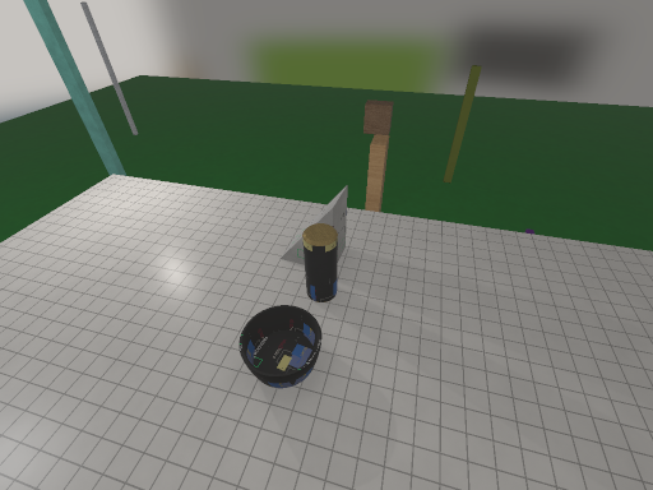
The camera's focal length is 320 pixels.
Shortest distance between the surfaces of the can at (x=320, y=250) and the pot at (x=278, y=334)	5.3 centimeters
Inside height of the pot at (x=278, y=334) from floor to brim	4.6 centimeters
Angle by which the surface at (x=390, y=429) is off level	0 deg
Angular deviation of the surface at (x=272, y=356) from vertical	90 deg
